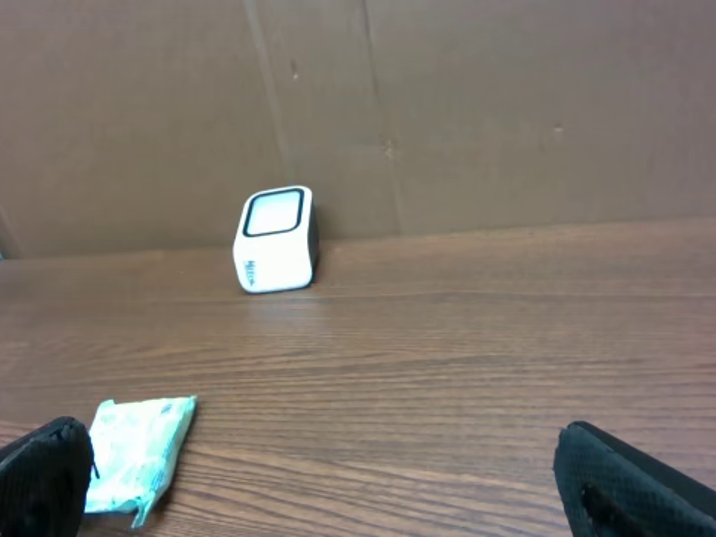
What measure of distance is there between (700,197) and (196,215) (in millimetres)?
644

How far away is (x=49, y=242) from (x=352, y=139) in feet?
2.072

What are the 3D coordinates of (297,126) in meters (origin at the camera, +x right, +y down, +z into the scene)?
(-0.078, -0.183, 0.617)

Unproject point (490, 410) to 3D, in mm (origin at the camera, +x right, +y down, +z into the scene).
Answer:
(91, 99, 342)

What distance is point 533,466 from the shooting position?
0.296 m

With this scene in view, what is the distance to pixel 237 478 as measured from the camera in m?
0.324

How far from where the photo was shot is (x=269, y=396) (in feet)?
1.300

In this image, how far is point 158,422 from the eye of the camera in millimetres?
331

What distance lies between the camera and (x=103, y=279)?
69.9cm

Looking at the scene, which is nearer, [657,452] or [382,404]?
[657,452]

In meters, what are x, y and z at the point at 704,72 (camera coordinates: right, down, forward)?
(0.332, -0.188, 0.482)

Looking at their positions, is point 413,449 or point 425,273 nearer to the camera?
point 413,449

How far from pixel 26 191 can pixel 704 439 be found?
0.977 m

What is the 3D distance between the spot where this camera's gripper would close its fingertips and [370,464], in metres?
0.242

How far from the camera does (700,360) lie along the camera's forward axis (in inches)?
13.87

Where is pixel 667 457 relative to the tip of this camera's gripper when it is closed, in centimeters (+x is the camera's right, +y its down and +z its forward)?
(18.3, 7.4, 19.3)

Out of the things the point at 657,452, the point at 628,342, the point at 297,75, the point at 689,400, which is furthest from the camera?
the point at 297,75

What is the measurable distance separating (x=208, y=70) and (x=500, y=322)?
1.565ft

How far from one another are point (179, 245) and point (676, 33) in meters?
0.686

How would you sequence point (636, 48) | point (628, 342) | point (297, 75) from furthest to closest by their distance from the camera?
point (297, 75), point (636, 48), point (628, 342)

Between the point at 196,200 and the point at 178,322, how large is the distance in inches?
9.86

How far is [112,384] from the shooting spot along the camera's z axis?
44.8 centimetres

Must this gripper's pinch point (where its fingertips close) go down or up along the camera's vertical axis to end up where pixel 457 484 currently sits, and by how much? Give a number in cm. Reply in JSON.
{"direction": "down", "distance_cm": 9.5}

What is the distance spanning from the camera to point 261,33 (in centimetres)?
57.3

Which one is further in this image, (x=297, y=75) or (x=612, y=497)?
(x=297, y=75)

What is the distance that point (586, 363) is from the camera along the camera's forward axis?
0.367 metres

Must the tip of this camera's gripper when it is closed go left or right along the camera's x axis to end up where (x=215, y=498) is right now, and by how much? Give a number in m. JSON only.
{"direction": "left", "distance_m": 0.087}
